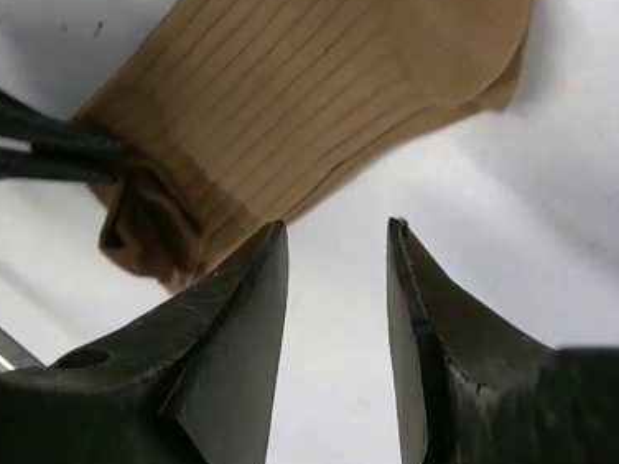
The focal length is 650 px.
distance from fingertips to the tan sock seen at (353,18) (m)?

Around 0.070 m.

